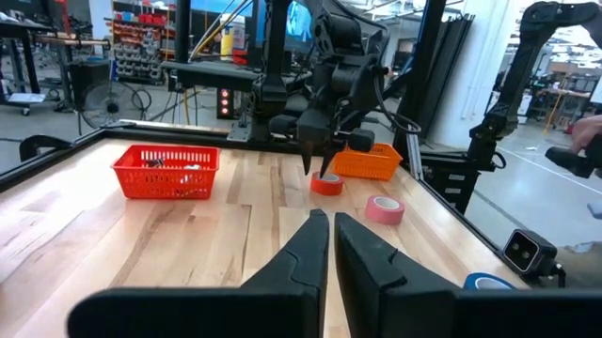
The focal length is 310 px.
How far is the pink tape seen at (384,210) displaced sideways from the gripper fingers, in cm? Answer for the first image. right by 12.4 cm
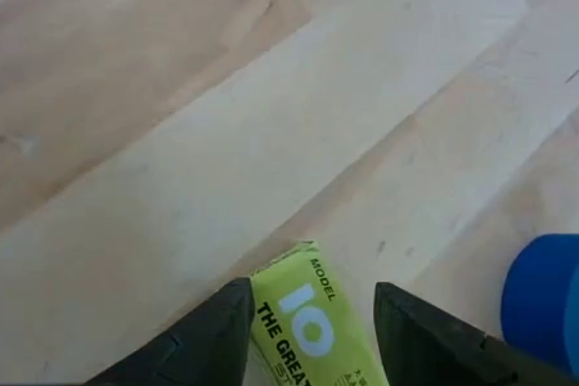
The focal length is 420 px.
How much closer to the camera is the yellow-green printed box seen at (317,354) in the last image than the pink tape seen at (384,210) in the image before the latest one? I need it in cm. 40.1 cm
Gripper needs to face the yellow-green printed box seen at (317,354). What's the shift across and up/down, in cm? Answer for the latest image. right by 0.1 cm, down by 1.5 cm
